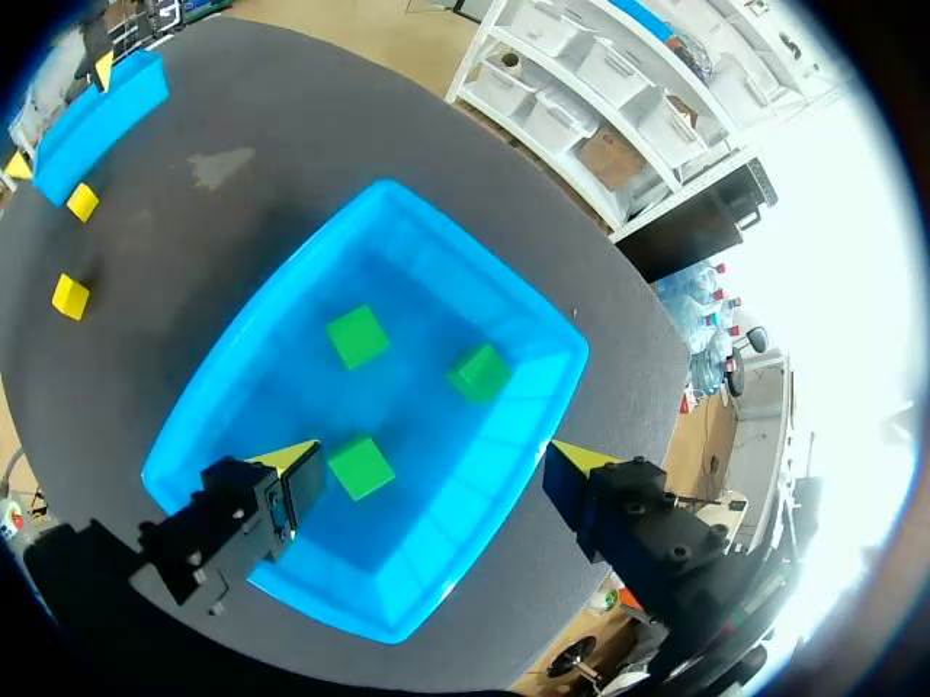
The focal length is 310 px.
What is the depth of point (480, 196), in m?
0.267
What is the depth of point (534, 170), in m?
0.300
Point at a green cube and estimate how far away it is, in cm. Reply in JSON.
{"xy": [356, 334], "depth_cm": 17.3}
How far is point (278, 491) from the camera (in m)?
0.065
